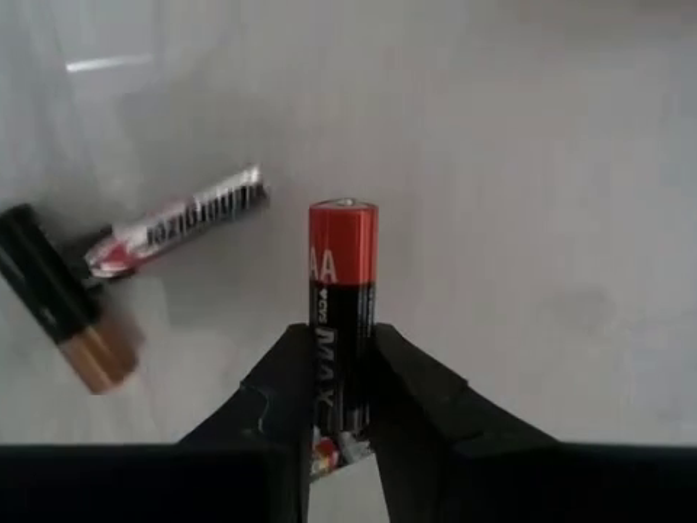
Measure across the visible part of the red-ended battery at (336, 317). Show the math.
True span ≈ 1.2 cm
Opposite edges: (310, 317), (372, 317)
Span in the image = 372 - 310 = 62 px
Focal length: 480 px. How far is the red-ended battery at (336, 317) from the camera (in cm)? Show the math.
Depth = focal length · true span / span in the image = 480 · 1.2 / 62 = 9.3 cm
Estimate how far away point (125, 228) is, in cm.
11.6
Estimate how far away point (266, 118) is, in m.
0.117
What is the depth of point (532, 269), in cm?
13.8
